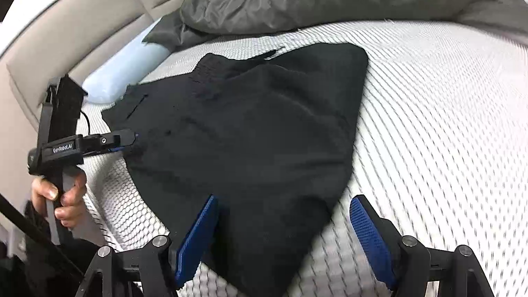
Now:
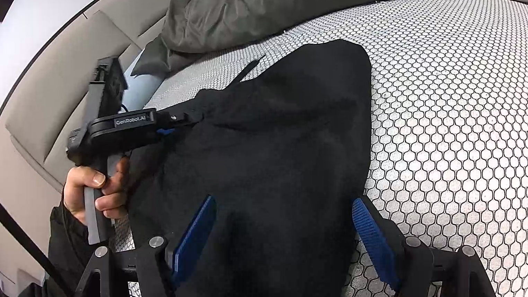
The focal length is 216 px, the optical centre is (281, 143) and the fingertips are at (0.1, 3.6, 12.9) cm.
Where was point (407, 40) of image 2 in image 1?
[406, 55]
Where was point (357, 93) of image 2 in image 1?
[351, 90]
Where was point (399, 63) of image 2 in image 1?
[395, 73]
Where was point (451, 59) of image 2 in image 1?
[443, 79]
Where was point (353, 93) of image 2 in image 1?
[347, 90]
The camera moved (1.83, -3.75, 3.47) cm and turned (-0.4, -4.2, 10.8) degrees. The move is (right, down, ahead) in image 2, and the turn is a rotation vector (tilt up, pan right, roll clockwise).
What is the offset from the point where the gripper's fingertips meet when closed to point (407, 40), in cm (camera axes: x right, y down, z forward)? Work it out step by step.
In image 1: (406, 55)
Lens distortion: too large to triangulate
Depth ≈ 21.7 cm
Right of the camera ≈ 16.2 cm
Down from the camera ≈ -13.2 cm
Offset = (right, down, depth) − fingertips = (16.2, -13.2, 21.7) − (0.1, 3.6, 12.9) = (16.1, -16.8, 8.8) cm
Would closing now pinch that exact spot? no
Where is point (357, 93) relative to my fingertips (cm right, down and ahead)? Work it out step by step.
In image 1: (351, 90)
Lens distortion: too large to triangulate
Depth ≈ 16.9 cm
Right of the camera ≈ 6.4 cm
Down from the camera ≈ -4.2 cm
Offset = (right, down, depth) − fingertips = (6.4, -4.2, 16.9) − (0.1, 3.6, 12.9) = (6.3, -7.8, 4.0) cm
Would closing now pinch that exact spot? no
